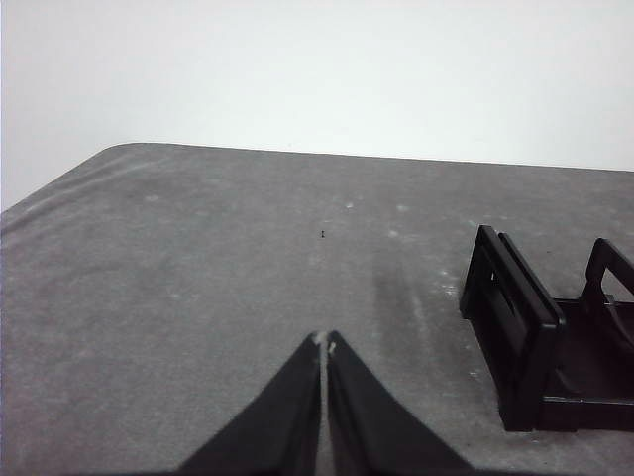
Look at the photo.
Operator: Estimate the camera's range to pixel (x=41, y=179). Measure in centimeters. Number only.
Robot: 76.9
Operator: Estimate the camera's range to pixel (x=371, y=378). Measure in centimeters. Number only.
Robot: 9.5
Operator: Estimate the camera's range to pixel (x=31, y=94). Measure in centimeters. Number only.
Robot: 70.4
